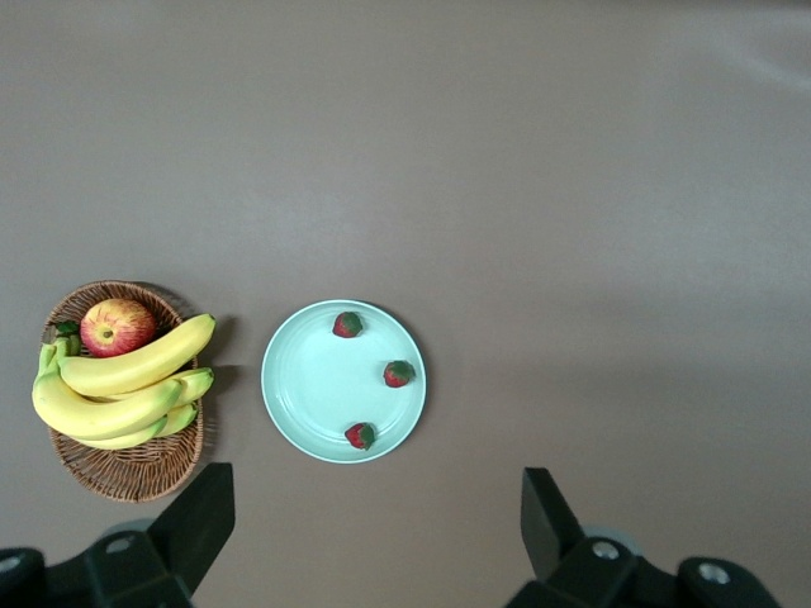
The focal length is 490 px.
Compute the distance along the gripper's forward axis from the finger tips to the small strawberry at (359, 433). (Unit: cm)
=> 41.1 cm
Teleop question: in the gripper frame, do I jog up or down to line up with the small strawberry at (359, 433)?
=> down
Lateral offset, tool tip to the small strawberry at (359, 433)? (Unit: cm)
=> left 5.0 cm
